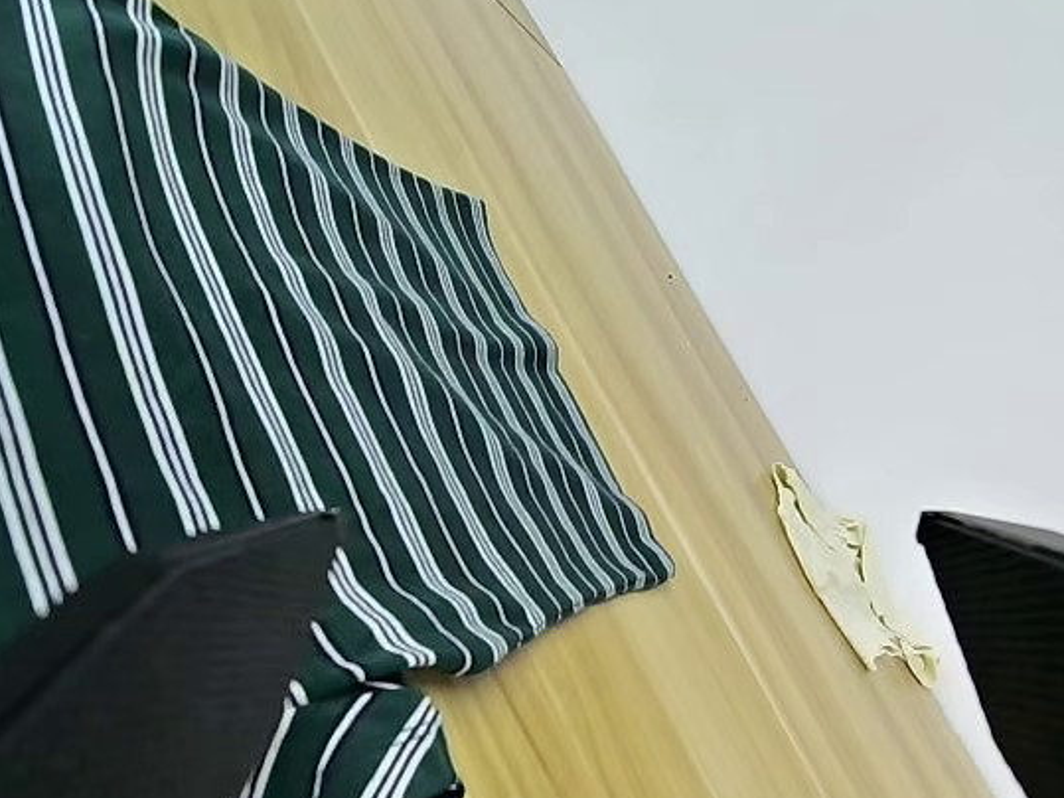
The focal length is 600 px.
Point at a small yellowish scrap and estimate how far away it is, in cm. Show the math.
Position in the image: (843, 579)
Edges: (786, 464), (894, 659)
Size in the image = √((894 - 786)² + (659 - 464)²) = 223 px
Real size ≈ 23.2 cm
Depth = focal length · real size / size in the image = 600 · 23.2 / 223 = 62.4 cm
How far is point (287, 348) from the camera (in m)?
0.222
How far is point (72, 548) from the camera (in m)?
0.138
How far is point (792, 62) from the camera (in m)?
0.679
